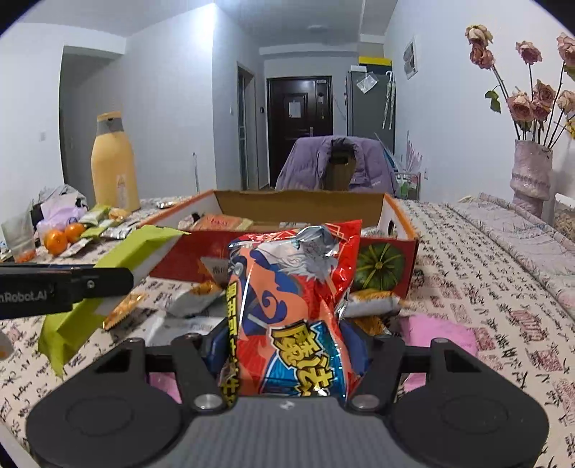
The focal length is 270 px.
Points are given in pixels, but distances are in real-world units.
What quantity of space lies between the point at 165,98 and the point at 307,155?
91.42 inches

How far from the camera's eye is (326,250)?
6.04 inches

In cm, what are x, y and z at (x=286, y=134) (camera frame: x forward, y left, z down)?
(442.8, 3.3, -225.3)

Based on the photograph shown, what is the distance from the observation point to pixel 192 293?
234 millimetres

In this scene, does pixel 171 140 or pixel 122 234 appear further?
pixel 171 140

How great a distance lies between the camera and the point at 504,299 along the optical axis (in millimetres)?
247

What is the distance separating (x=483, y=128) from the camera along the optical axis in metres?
0.87

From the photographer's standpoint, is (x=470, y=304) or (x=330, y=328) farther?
(x=470, y=304)

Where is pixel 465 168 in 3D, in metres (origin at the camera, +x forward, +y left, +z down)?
(1.105, -0.919, -0.476)

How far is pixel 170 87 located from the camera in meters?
2.35

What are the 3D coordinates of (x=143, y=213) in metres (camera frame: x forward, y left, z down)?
(0.647, 0.393, -0.127)

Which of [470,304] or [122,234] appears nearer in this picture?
[470,304]

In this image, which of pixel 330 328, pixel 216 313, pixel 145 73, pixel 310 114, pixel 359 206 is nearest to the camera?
pixel 330 328

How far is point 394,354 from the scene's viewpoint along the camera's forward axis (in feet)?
0.26

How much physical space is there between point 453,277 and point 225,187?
3.07 meters

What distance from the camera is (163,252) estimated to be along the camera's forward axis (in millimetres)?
188

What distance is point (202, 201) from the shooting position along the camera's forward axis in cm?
45.0

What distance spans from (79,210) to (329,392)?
734 mm

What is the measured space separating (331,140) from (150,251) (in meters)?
1.17

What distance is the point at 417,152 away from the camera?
6.257 ft

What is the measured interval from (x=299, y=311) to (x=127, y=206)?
72.3 cm

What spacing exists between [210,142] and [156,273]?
270.2cm

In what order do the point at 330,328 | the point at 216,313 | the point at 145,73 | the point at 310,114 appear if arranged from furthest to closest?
the point at 310,114
the point at 145,73
the point at 216,313
the point at 330,328
